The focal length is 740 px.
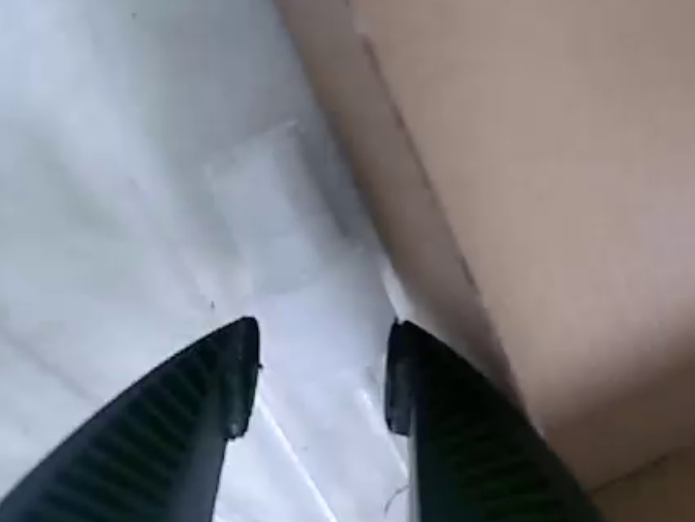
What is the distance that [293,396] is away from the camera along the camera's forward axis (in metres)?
0.157

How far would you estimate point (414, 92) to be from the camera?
0.500 ft

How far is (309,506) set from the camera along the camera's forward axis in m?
0.160

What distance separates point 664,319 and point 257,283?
9.4 cm

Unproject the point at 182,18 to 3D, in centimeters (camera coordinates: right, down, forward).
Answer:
(-3.1, -4.5, 13.8)

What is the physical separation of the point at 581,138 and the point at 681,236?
3.3cm

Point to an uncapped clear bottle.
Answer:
(269, 220)

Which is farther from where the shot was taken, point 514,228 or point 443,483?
point 514,228

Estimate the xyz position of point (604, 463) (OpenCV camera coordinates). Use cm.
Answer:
(6.0, 4.8, 17.6)

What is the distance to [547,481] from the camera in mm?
99

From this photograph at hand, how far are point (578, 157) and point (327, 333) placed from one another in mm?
66

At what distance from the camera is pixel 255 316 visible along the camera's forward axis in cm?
15.2

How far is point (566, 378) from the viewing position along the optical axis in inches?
6.72

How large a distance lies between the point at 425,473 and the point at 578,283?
8.3 cm

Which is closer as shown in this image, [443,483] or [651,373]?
[443,483]

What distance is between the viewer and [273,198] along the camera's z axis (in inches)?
5.80

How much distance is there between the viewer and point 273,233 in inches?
5.86

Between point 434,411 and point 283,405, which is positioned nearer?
point 434,411
